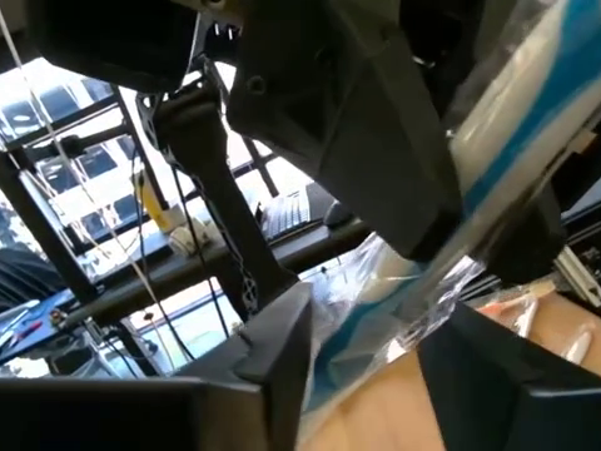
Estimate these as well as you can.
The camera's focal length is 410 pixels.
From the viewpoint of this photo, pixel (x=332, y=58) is 4.1 inches away.
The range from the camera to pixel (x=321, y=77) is 4.2 inches.
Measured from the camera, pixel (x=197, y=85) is 18.3 inches away.
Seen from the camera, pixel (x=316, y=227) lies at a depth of 38.4 inches.
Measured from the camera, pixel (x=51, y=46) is 4.4 inches away.
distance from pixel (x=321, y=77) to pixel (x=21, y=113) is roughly 136.7 inches
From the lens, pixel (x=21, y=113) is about 114.2 inches away.
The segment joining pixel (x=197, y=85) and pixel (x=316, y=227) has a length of 21.9 inches.
